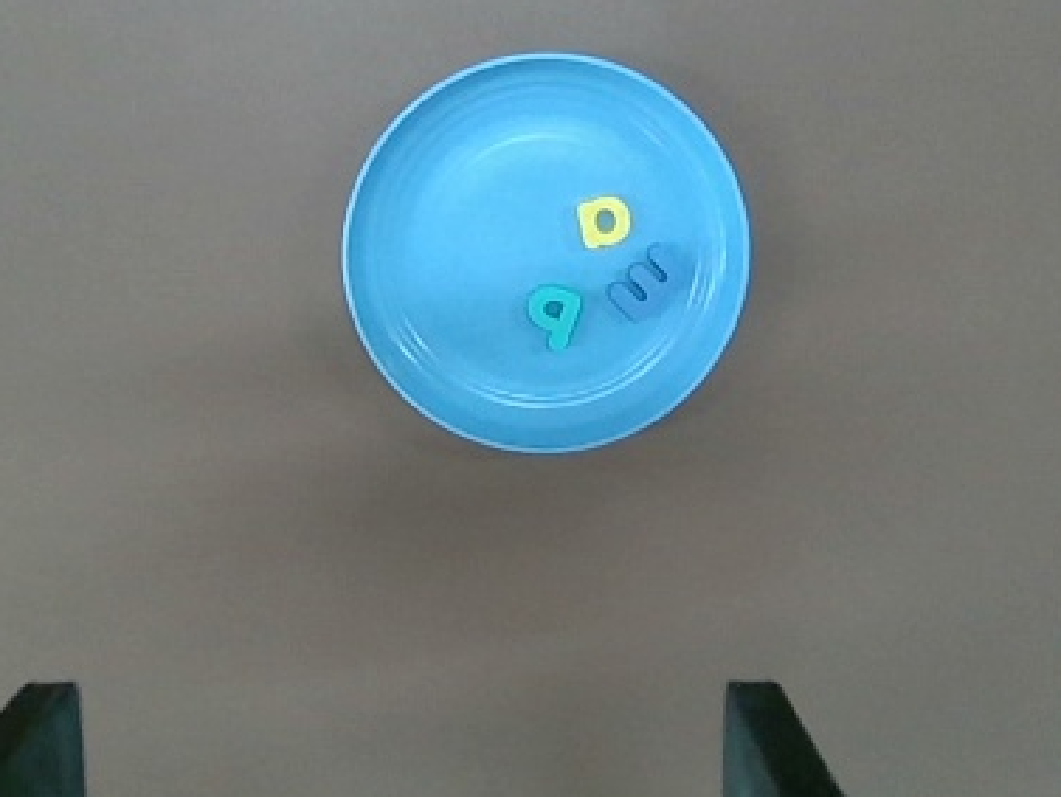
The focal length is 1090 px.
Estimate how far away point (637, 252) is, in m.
0.543
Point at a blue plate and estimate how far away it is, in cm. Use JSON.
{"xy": [544, 232], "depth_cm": 54.2}
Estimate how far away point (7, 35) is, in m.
0.528
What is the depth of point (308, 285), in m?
0.554
